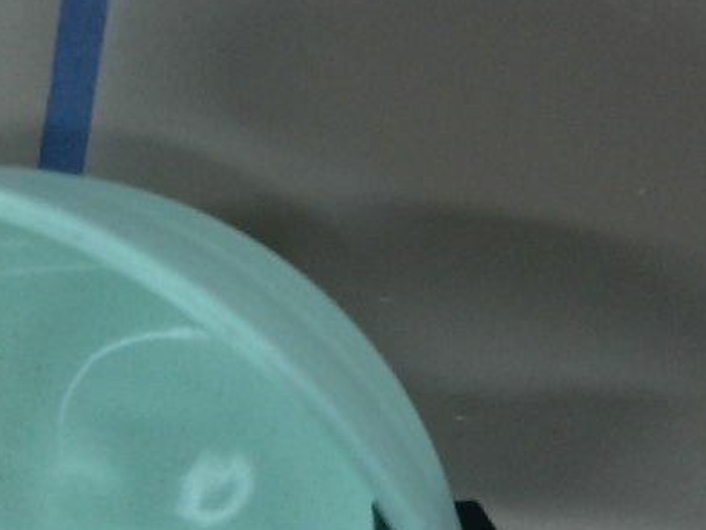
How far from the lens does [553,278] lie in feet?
0.56

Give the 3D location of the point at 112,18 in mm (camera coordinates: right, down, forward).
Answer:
(-48, -49, 168)

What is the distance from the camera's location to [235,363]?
0.17 metres

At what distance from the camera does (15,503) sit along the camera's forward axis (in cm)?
18.6

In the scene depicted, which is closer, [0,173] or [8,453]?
[0,173]

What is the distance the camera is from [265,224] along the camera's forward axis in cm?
17.6

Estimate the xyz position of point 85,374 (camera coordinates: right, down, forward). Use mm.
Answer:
(-57, 23, 181)

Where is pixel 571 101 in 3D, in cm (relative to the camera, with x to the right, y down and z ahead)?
(4.3, -3.2, 16.3)

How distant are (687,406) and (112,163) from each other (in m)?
0.13

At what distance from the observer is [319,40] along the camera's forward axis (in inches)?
6.49

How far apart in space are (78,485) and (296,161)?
87mm

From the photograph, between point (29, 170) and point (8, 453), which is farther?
point (8, 453)

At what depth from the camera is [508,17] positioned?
16.0 centimetres

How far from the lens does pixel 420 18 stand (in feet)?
0.53

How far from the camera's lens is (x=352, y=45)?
6.48 inches

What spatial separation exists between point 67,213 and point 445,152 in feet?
0.24

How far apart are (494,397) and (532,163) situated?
1.98 inches

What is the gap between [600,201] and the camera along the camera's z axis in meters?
0.17

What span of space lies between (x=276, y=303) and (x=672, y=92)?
87 millimetres

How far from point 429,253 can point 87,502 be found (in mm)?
93

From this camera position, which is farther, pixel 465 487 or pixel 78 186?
pixel 465 487
